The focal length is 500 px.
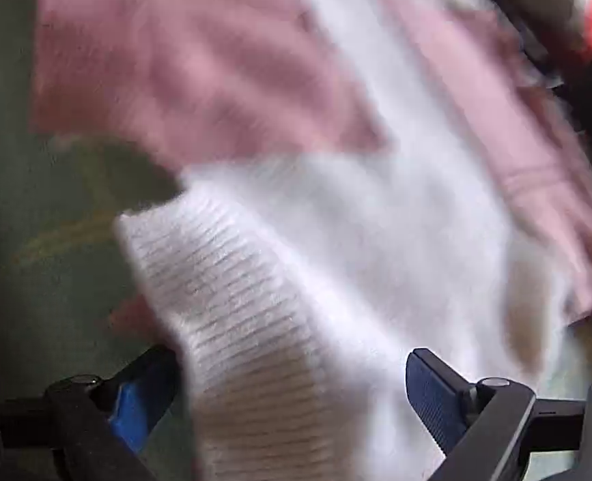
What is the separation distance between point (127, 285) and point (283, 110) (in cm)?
10.4

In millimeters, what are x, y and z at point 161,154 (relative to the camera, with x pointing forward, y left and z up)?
(163, 44, 28)

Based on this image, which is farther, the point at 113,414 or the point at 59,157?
the point at 59,157

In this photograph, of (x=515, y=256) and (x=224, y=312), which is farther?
(x=515, y=256)

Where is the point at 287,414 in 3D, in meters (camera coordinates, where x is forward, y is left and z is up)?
(0.131, 0.002, -0.047)

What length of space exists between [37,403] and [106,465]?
0.03 m

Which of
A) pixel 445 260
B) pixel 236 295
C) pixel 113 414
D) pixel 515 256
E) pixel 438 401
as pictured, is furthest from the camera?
pixel 515 256

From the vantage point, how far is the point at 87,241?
0.14m

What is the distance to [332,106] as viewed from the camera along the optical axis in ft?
0.76

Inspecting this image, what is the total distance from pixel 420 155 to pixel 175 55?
0.459 ft

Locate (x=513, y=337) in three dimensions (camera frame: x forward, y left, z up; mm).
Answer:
(240, -111, -49)

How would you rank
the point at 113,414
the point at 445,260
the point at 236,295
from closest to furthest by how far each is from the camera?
the point at 113,414 < the point at 236,295 < the point at 445,260

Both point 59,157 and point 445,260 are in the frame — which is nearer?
point 59,157

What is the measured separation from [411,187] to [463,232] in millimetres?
39

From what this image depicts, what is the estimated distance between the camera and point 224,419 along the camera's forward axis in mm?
126

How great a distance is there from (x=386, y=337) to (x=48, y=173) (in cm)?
13.1

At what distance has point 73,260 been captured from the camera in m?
0.14

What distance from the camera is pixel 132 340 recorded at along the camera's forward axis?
13.6 cm

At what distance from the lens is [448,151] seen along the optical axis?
0.28m

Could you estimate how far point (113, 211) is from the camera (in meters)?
0.15

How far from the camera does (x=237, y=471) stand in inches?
4.96

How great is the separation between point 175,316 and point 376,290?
0.308 ft

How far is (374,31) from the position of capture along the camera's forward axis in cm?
30.1
